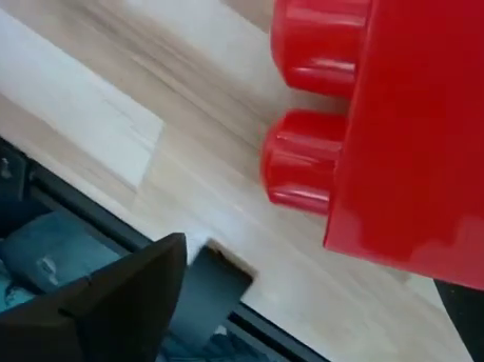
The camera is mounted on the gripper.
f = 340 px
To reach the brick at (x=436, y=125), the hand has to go right.
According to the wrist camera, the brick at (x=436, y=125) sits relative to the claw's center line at 45 millimeters up.
